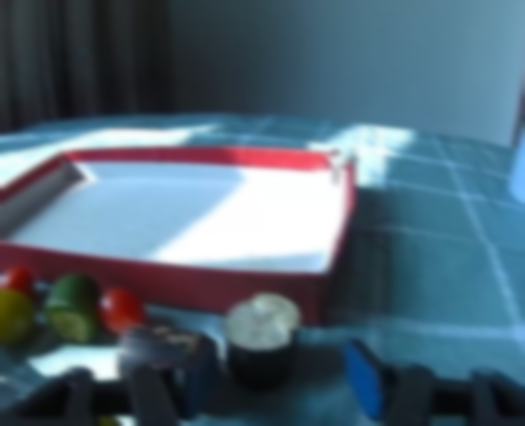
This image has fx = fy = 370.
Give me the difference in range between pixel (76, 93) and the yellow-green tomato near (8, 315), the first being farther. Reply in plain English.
My estimate is 88.1 centimeters.
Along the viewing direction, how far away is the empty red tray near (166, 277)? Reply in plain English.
19.6 centimeters.
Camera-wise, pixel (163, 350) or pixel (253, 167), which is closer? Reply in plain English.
Closer: pixel (163, 350)
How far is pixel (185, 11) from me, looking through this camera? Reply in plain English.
The camera is 123.8 centimeters from pixel (185, 11).
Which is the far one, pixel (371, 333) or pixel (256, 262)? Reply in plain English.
Pixel (256, 262) lies farther out.
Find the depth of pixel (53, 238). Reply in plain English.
Estimated at 28.2 centimeters.
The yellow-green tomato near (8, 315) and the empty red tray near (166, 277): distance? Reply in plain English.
Straight line: 9.6 centimeters.
